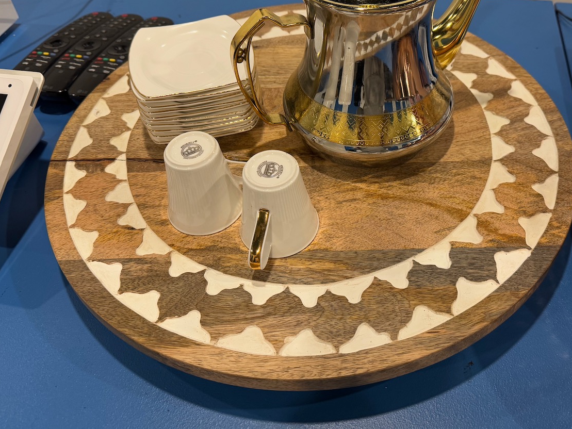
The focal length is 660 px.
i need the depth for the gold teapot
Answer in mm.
500
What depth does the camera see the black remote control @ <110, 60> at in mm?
781
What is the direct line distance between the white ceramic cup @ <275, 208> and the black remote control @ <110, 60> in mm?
388
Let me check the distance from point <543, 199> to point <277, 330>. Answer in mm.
250
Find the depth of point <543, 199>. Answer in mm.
557
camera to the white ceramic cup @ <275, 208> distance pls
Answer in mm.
490
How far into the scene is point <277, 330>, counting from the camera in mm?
480
